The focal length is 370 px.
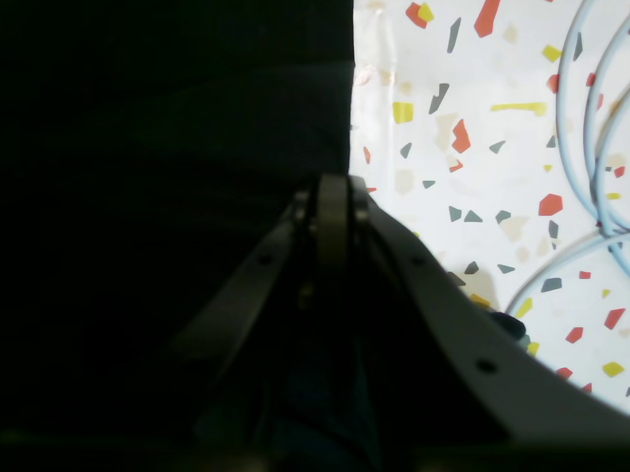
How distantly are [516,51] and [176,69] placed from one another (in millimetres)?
162

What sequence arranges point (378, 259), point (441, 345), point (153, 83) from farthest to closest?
point (153, 83) → point (378, 259) → point (441, 345)

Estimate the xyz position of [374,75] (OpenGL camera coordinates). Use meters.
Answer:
(0.029, 0.079, -0.177)

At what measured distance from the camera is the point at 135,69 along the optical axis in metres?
0.165

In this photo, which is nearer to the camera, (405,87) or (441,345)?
(441,345)

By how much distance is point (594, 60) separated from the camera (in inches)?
6.87

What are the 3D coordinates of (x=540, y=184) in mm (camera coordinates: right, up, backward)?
(120, 27, -187)

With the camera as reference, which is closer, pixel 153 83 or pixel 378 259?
pixel 378 259

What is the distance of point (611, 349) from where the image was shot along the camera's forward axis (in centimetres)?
20.6

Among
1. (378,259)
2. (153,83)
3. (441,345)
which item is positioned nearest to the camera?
(441,345)

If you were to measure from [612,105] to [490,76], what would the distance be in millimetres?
68

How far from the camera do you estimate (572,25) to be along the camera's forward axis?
0.171 m

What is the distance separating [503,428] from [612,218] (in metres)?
0.205

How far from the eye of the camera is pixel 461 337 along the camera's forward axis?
0.061 meters

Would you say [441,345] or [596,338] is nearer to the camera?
[441,345]

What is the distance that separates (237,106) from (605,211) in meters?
0.199

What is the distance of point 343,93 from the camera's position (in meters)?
0.174

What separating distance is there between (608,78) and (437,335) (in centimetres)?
19.9

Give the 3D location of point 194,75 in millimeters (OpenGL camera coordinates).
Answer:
(-53, 72, -166)

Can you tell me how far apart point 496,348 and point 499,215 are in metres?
0.152

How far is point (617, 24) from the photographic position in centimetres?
17.1

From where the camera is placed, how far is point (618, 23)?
0.171 metres

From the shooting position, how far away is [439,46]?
17.4 centimetres
